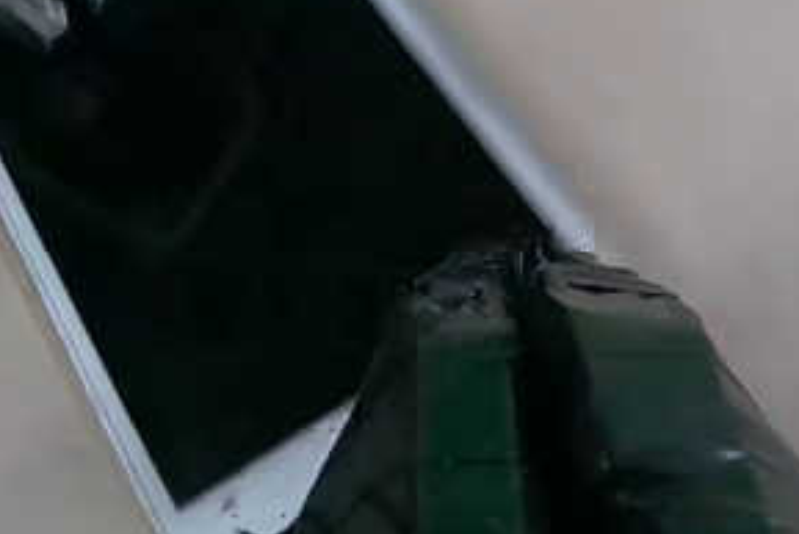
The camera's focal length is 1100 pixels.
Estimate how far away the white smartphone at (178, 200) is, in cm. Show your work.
Real size ≈ 6.1 cm
Opposite edges: (40, 309), (423, 9)
Apparent size = sqrt((423 - 40)^2 + (309 - 9)^2) = 487 px
Distance = focal length * real size / apparent size = 1100 * 6.1 / 487 = 13.8 cm
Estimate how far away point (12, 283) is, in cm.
13.1
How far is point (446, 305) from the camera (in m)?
0.079
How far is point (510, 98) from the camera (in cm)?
13.1
